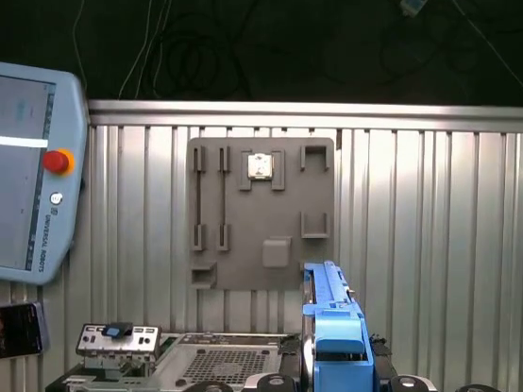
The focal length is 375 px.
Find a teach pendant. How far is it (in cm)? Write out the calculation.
Position in the image: (26, 170)
Edge pixels: (43, 69), (43, 284)
Span in pixels = 284 - 69 = 215 px
Real span ≈ 29.6 cm
Depth = focal length · real span / span in pixels = 375 · 29.6 / 215 = 51.6 cm
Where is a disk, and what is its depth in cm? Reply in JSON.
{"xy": [334, 327], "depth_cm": 13.8}
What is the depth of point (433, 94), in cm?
136.3
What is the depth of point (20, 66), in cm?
50.7
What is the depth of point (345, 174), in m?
0.54
